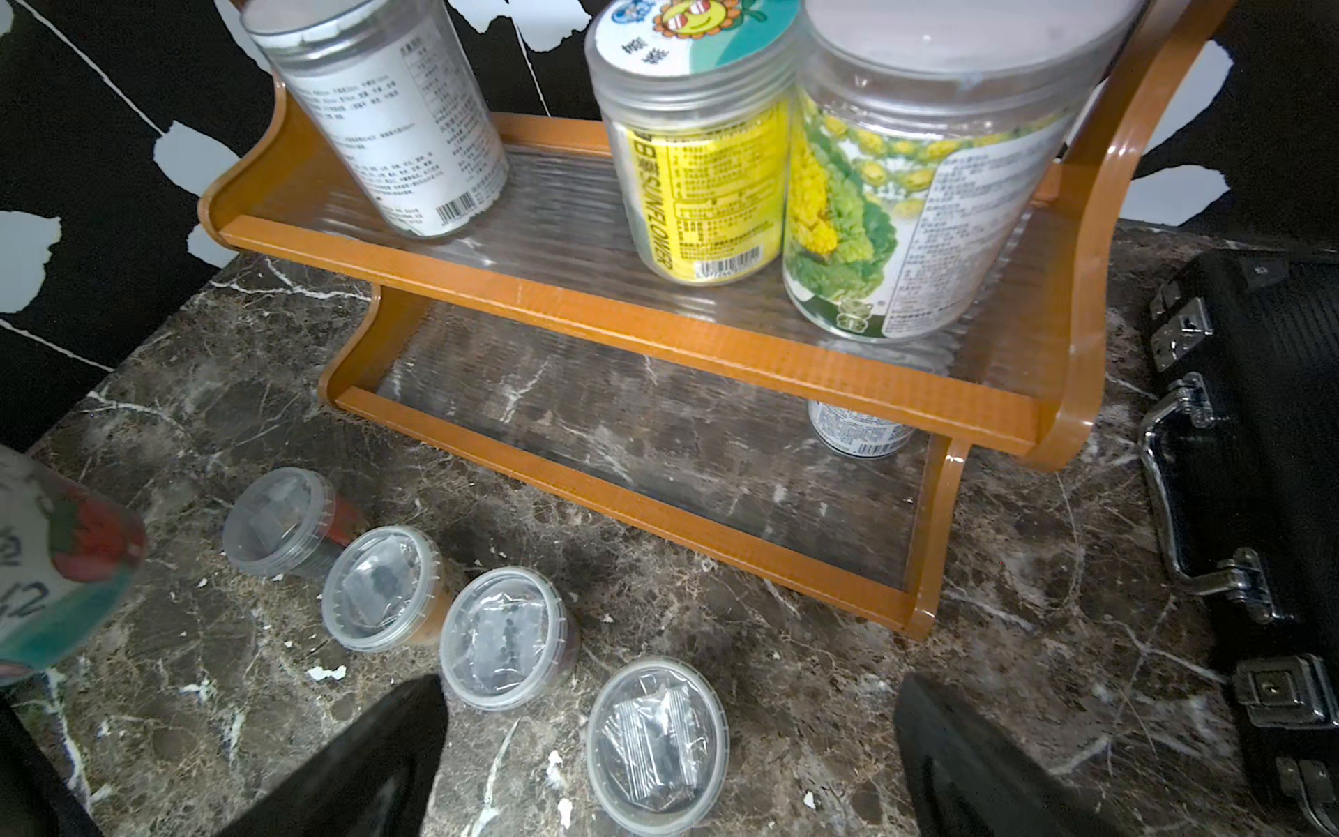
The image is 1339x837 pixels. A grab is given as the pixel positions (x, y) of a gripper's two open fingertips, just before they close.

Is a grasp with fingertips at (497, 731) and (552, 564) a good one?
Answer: Yes

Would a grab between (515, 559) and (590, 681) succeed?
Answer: Yes

